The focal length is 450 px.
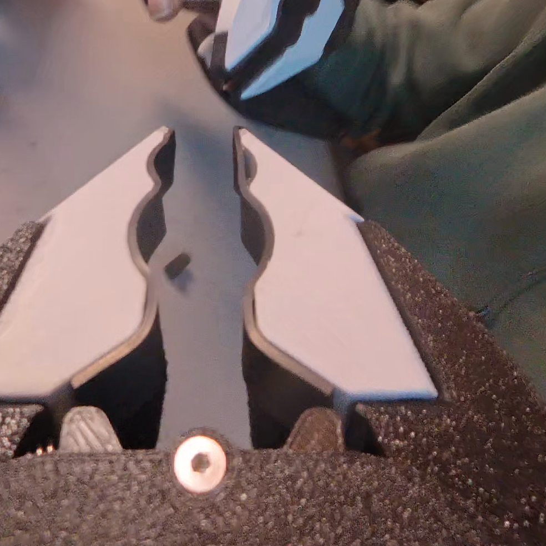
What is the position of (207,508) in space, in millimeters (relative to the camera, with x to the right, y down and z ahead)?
(-8, 25, 56)

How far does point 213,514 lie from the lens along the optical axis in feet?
0.183

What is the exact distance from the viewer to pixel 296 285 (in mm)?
85

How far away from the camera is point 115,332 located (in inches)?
2.86

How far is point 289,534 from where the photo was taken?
0.054 meters

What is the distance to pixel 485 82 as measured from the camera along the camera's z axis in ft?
1.129

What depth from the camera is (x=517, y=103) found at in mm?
309

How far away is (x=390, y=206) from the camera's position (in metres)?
0.342

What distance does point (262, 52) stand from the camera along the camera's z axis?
0.505ft

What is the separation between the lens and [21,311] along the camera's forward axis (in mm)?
73
